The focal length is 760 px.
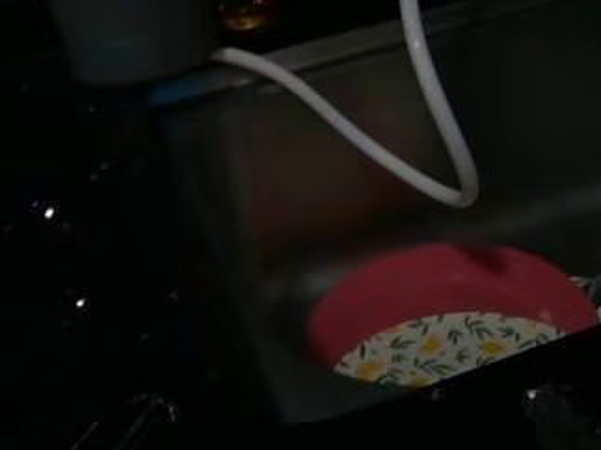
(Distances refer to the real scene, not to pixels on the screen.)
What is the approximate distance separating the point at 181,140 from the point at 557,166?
0.343m

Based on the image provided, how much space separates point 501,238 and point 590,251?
0.075 meters

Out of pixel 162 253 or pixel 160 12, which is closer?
pixel 162 253

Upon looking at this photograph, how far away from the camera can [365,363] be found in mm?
553

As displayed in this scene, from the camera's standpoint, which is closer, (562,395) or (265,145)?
(562,395)

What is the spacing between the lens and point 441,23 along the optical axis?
61.2 cm

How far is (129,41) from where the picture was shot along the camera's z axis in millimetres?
521

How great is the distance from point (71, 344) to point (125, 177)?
14.5 centimetres

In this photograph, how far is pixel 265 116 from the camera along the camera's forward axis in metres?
0.575

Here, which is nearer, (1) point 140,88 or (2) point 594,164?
(1) point 140,88

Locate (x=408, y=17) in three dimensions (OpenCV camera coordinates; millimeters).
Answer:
(64, -124, 457)

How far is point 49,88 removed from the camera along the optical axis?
56.9cm

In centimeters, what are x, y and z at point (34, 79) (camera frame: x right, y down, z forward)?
(-20.8, -11.3, 59.2)

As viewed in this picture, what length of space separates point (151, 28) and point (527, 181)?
352 millimetres

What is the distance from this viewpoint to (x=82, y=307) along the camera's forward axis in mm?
315

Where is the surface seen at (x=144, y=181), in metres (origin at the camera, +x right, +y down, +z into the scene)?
(-0.085, -0.023, 0.410)

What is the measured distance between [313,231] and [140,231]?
27.7 cm

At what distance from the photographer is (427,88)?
0.454m

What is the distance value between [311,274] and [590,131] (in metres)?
0.280

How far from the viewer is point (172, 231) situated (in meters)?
0.357

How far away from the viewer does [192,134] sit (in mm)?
543

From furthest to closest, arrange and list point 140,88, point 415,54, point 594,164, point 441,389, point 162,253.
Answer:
point 594,164 → point 140,88 → point 415,54 → point 162,253 → point 441,389

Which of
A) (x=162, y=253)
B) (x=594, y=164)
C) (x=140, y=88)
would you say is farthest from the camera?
(x=594, y=164)
